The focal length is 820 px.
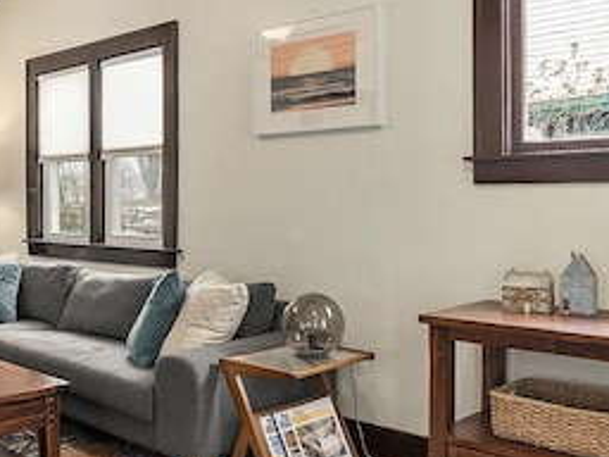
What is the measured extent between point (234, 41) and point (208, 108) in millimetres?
372

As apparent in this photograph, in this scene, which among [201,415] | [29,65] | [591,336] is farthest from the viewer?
[29,65]

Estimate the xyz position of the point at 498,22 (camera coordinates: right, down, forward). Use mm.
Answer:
(691, -763, 3256)

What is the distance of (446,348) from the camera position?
2.94 metres

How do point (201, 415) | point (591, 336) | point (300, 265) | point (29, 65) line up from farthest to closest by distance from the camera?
point (29, 65) > point (300, 265) > point (201, 415) > point (591, 336)

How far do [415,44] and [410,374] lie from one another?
1.35 m

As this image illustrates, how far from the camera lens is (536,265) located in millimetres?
3199

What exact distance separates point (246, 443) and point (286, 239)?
44.7 inches

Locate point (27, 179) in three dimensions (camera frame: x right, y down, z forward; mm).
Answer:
(-1911, -337, 5449)

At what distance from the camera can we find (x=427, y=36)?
3.45 meters

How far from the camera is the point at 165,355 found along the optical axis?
10.6 feet

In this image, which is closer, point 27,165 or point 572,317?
point 572,317

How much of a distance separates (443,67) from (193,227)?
1.63 metres

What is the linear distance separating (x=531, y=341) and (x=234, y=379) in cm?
102

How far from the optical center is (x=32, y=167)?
5403mm

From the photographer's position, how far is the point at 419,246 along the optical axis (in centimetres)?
349

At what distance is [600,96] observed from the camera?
3098mm

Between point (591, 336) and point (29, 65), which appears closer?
point (591, 336)

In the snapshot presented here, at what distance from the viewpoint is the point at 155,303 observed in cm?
366

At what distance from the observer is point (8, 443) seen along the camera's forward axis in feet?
12.1

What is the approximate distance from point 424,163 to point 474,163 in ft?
0.71

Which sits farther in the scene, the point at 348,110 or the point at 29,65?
the point at 29,65

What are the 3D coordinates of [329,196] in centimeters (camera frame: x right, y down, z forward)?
(9, -14, 378)
